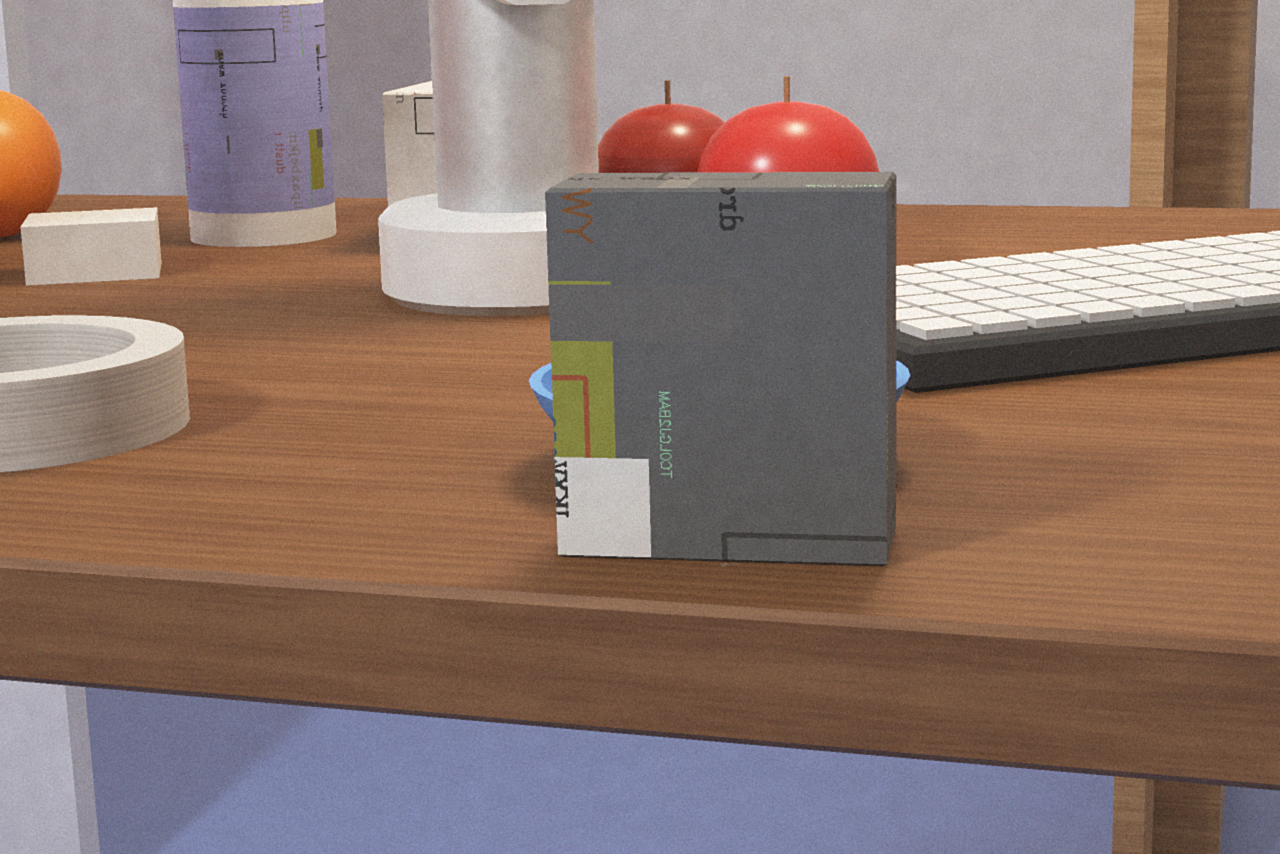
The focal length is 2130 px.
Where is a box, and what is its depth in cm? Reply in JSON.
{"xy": [724, 365], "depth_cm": 45.7}
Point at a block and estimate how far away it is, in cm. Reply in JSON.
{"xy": [91, 246], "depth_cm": 87.2}
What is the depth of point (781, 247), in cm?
44.8
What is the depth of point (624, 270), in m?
0.46
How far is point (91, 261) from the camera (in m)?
0.87
